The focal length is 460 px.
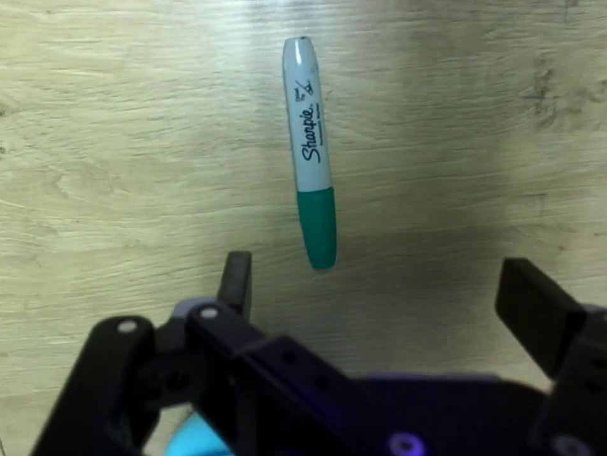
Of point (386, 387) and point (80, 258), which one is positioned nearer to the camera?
point (386, 387)

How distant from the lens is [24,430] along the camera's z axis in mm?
341

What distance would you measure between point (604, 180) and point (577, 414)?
276mm

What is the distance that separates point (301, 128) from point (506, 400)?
20.5cm

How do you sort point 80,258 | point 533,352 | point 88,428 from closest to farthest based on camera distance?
point 88,428, point 533,352, point 80,258

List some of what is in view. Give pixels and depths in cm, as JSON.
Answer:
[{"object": "pen", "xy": [310, 152], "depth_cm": 27.6}, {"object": "bowl", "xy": [197, 437], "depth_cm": 31.8}]

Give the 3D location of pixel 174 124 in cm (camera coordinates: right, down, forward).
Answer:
(-7.9, -6.3, 27.8)

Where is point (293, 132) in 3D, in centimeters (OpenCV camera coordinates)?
(-0.6, -5.7, 27.4)

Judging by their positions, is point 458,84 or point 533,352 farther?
point 458,84

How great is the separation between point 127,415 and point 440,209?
0.256 m

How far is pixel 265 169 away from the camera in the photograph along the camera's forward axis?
0.953 ft

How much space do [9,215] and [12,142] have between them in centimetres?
4.8

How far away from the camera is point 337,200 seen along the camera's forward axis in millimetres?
299

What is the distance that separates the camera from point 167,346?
0.110 metres

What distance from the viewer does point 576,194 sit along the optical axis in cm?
30.7

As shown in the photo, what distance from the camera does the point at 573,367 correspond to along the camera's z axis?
3.68 inches

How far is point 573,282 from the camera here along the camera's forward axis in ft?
1.073

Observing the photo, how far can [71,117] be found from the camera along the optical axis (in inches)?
10.77
